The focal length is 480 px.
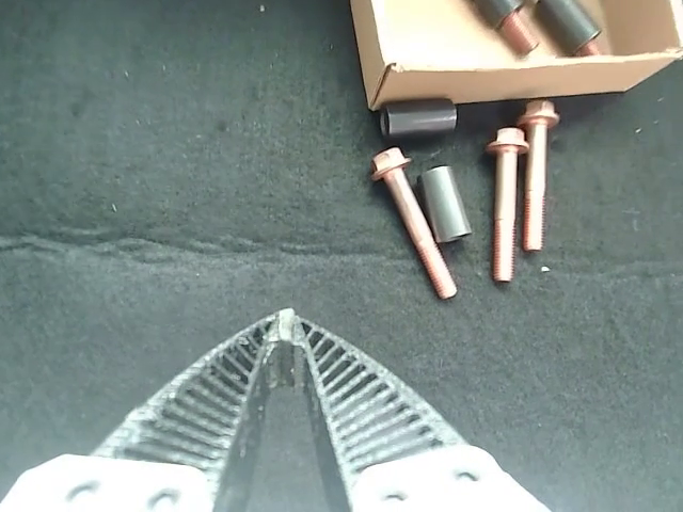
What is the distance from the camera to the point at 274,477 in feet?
0.666

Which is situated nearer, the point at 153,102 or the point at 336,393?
the point at 336,393

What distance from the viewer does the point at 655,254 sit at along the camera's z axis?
24.2 cm

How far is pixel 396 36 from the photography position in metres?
0.241

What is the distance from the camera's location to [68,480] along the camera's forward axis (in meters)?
0.070

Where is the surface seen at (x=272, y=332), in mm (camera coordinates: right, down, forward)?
(-14, 20, 117)

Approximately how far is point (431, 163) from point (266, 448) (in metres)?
0.151

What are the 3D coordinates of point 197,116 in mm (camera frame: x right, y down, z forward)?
(-63, -62, 229)

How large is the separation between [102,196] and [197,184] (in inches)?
1.63

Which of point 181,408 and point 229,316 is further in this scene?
point 229,316

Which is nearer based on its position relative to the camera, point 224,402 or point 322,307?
point 224,402

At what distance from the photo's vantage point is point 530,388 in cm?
22.3

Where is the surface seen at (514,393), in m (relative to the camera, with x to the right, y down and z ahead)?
(0.083, 0.066, 0.222)

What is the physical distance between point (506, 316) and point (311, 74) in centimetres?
15.0

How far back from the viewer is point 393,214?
23.1 centimetres

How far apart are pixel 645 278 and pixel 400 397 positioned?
0.201 metres

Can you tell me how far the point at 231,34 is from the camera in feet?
0.783

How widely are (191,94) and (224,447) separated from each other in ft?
0.618

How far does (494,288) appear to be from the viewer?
23.0cm

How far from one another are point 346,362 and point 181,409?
0.117 feet

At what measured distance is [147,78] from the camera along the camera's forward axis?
229mm
